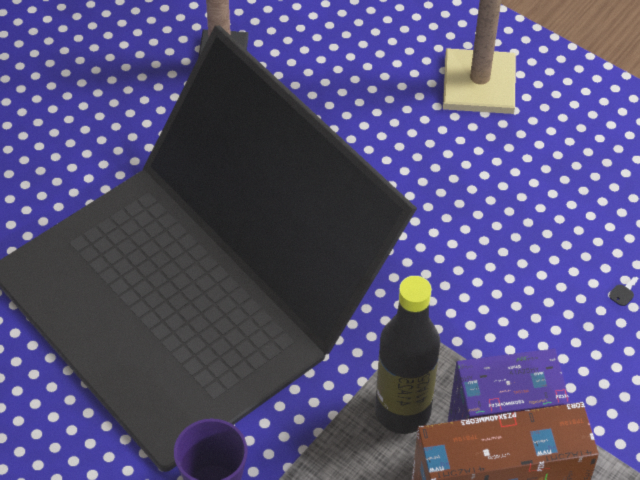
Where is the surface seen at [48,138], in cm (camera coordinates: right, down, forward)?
(-32.2, -12.0, 198.7)

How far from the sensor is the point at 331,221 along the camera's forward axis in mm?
1781

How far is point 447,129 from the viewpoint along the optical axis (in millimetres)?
2001

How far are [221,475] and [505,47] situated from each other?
2.232ft

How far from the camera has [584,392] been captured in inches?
70.65

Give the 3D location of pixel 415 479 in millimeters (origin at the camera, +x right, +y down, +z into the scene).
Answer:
(91, 228, 1600)

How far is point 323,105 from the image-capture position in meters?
2.020

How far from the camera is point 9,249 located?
189.4 cm

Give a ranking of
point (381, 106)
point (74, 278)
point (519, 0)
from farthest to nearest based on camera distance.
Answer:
point (519, 0)
point (381, 106)
point (74, 278)

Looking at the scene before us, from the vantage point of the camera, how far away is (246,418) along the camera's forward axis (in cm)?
177.2

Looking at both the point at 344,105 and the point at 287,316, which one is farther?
the point at 344,105

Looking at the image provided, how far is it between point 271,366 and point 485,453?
1.131 ft

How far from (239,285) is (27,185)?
11.43 inches

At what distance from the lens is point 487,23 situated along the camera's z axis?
1.934 meters

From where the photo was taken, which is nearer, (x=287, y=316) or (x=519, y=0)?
(x=287, y=316)

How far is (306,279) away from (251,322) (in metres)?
0.078

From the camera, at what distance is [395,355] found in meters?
1.647
